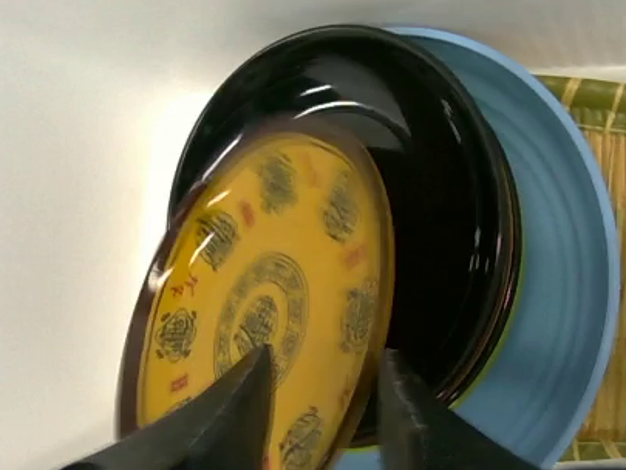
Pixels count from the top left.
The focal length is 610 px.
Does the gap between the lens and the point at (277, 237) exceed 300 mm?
No
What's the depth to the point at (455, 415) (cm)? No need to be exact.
10
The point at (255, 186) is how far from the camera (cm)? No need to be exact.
22
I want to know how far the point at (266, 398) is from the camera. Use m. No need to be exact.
0.12
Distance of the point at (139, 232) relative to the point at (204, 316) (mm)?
170
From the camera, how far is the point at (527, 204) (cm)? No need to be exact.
19
